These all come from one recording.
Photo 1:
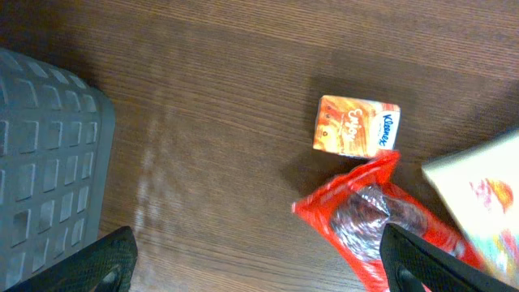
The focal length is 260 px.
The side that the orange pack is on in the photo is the right.
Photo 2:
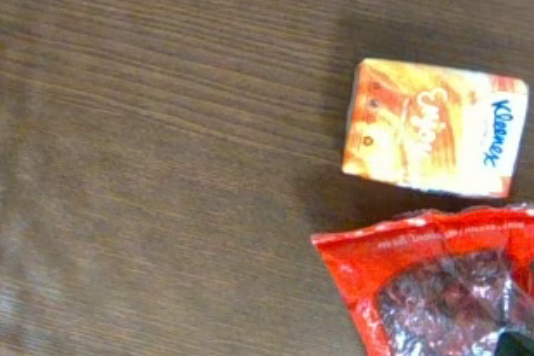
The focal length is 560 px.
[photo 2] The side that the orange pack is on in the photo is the right.
